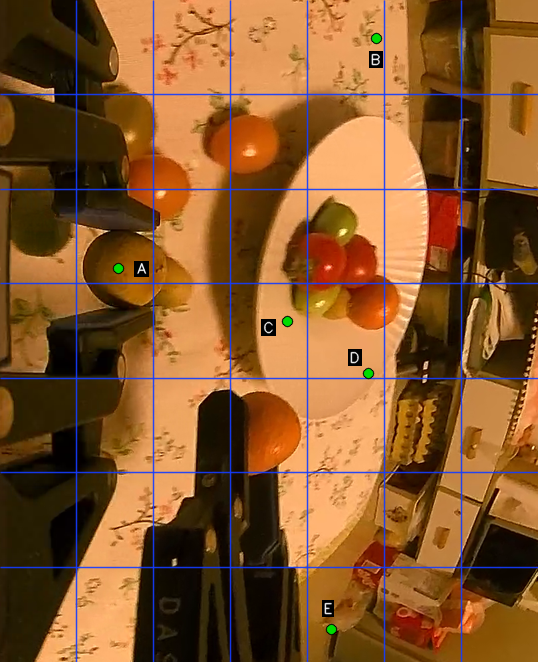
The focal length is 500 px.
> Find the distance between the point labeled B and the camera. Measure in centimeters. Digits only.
32.7
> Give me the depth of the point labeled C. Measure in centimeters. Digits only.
32.5
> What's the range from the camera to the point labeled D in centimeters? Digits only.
39.2
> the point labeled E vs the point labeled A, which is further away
point labeled E
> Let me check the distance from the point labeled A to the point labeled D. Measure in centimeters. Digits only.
29.4
